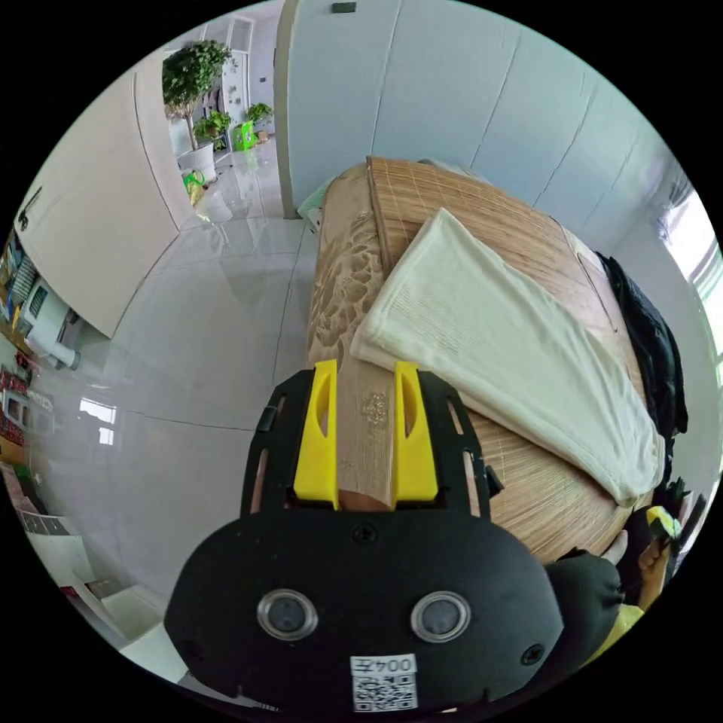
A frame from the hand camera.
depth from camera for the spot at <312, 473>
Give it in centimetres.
6.6 centimetres

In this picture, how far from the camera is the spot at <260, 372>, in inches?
37.6 inches

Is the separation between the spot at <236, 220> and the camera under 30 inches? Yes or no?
no

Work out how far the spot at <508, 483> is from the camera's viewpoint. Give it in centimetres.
23.5 centimetres

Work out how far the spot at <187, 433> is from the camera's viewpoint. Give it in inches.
30.9 inches

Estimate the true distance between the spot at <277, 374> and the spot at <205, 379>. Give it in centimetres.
39.2 centimetres

